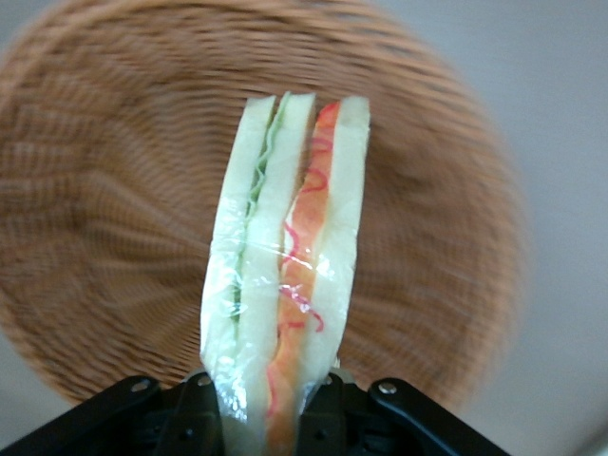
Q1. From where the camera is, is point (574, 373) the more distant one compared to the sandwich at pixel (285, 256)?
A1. Yes

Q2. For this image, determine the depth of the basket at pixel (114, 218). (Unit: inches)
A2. 9.2 inches

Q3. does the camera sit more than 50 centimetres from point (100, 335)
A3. No

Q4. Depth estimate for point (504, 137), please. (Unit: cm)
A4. 20.6 centimetres

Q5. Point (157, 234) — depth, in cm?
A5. 23.8 centimetres

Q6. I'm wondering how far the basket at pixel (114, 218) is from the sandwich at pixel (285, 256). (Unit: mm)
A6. 171 millimetres

